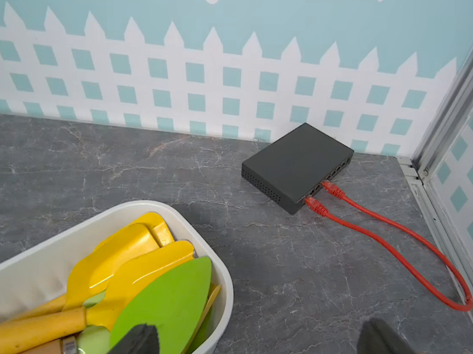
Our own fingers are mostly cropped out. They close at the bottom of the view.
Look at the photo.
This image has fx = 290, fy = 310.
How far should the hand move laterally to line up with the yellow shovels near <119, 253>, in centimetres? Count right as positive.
-14

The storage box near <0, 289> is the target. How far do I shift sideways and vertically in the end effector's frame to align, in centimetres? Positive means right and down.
(-22, 10)

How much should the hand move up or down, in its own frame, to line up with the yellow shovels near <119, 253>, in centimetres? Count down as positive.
10

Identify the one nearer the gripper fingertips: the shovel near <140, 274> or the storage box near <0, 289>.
shovel

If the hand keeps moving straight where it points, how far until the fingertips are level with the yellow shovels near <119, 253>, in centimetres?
16

